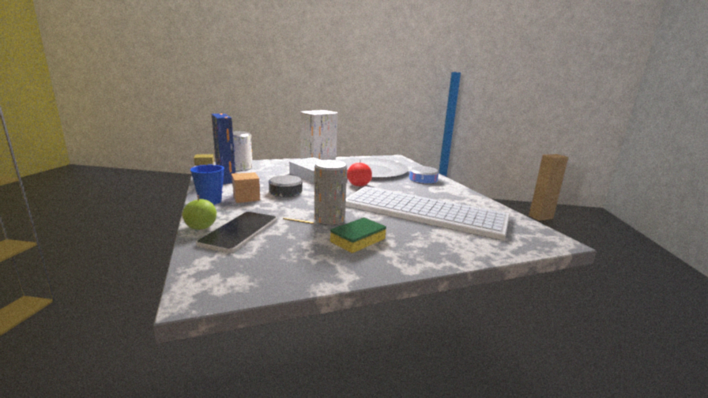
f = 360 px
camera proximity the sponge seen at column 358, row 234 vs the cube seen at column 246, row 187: The sponge
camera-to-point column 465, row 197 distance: 36.7 inches
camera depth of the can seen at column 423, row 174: 40.1 inches
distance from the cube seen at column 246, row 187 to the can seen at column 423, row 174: 19.4 inches
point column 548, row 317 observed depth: 72.8 inches
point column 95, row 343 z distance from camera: 60.6 inches
